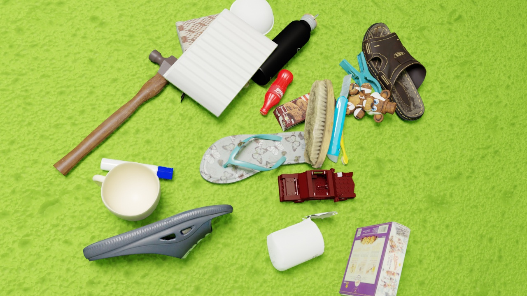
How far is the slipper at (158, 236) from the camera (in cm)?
67.5
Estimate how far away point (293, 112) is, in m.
0.845
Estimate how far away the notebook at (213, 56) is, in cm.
79.7
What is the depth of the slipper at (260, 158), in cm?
79.6
